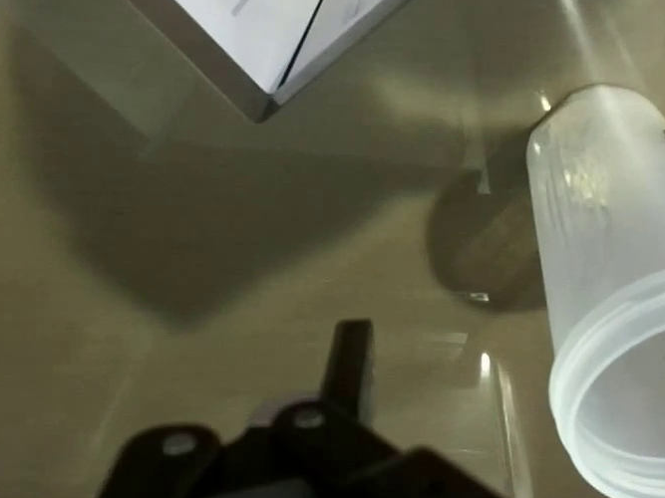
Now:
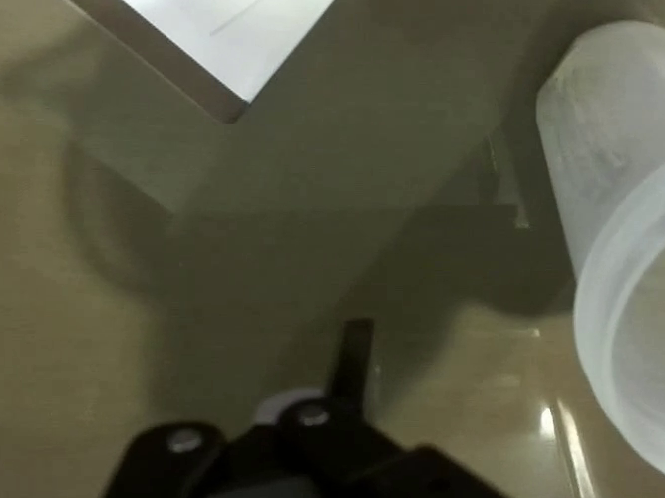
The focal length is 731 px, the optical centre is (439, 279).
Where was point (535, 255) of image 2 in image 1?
[507, 261]
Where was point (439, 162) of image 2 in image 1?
[437, 176]
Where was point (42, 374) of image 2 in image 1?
[50, 310]
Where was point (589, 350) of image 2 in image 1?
[560, 396]
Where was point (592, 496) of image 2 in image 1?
[522, 459]
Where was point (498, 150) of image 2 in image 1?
[489, 173]
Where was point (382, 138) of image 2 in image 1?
[391, 150]
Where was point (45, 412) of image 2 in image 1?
[47, 342]
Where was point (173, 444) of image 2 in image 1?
on the gripper
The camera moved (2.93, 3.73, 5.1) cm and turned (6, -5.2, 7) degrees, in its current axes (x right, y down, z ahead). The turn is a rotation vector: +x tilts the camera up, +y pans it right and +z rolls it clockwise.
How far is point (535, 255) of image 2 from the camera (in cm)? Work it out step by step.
Match in image 1: (507, 261)
Lens distortion: small
Corrected for the turn = (507, 261) rotated by (-6, 5.2, -7) degrees = (577, 325)
Shift in y = 325 - 255 = 70 px
Pixels from centre = 325 - 279 = 46 px
Depth = (focal length · move down - pixels from centre · move ahead) / shift = (731 · 3.73 - 46 · 5.1) / 70 = (2726.63 - 234.6) / 70 = 2492.03 / 70 = 35.6 cm
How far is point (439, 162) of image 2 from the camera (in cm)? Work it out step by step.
Match in image 1: (437, 176)
Lens distortion: small
Corrected for the turn = (437, 176) rotated by (-6, 5.2, -7) degrees = (495, 250)
Shift in y = 250 - 162 = 88 px
Pixels from centre = 250 - 279 = -29 px
Depth = (focal length · move down - pixels from centre · move ahead) / shift = (731 · 3.73 - (-29) · 5.1) / 88 = (2726.63 - (-147.9)) / 88 = 2874.53 / 88 = 32.7 cm
